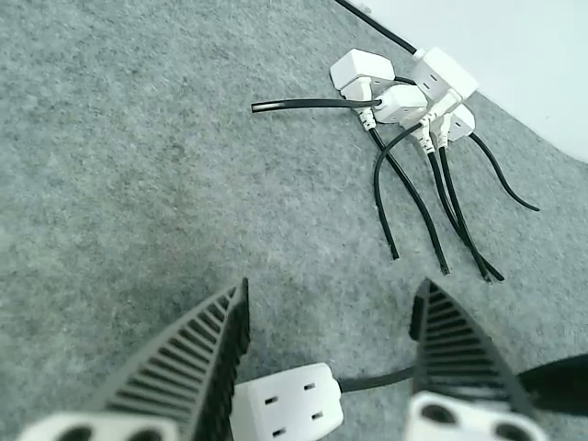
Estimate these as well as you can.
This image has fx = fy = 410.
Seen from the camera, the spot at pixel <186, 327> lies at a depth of 10.0 cm.
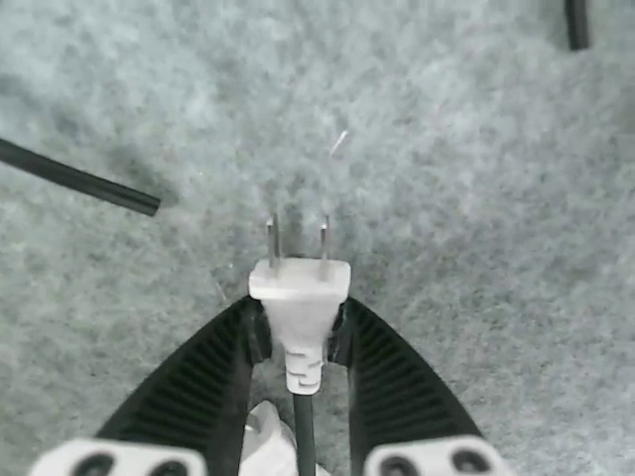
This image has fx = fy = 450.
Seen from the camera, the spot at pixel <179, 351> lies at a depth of 9.9 cm.
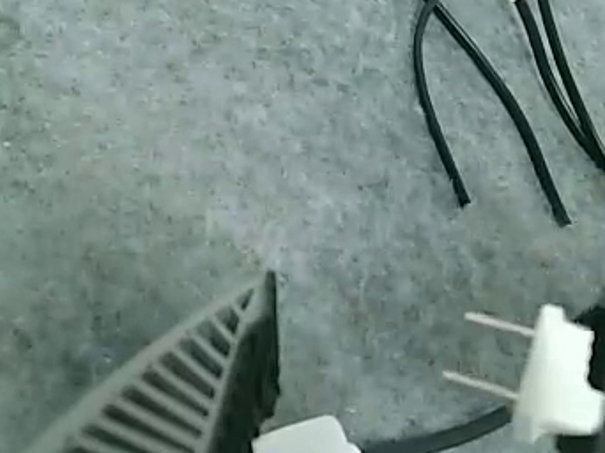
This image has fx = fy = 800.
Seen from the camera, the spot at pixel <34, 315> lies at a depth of 18.8 cm.
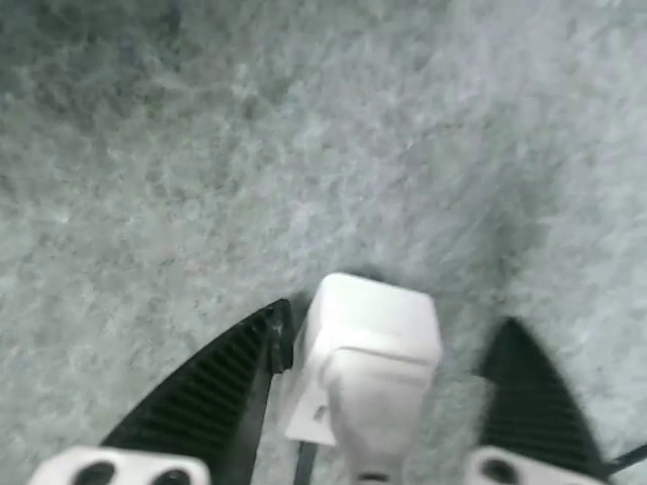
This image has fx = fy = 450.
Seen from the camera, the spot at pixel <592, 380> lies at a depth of 15.4 cm.
